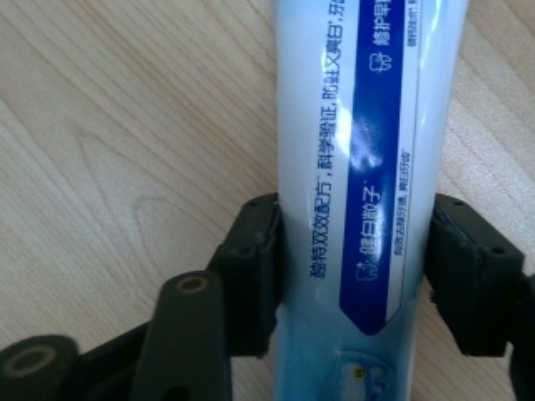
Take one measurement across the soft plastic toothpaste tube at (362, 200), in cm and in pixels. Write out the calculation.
Real span ~ 3.4 cm
Opposite edges: (280, 200), (432, 200)
Apparent span = 432 - 280 = 152 px
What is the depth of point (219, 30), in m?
0.110
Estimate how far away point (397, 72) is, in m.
0.073
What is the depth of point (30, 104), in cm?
11.5
